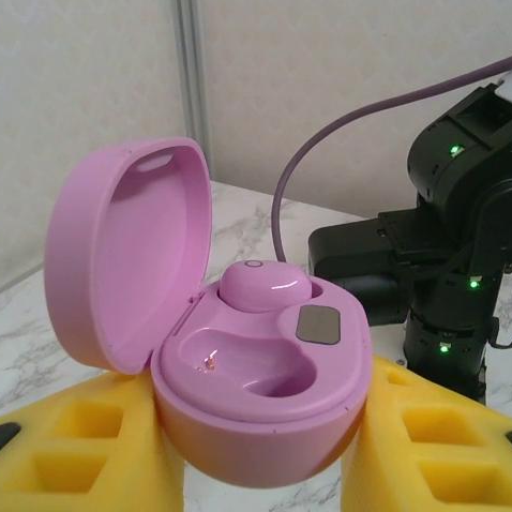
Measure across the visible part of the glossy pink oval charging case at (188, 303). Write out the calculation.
Physical size ≈ 5.9 cm
Opposite edges: (66, 183), (341, 453)
Apparent size = sqrt((341 - 66)^2 + (453 - 183)^2) = 385 px
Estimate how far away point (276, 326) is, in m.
0.083
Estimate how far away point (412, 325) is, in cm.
30.4
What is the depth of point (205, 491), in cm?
34.7
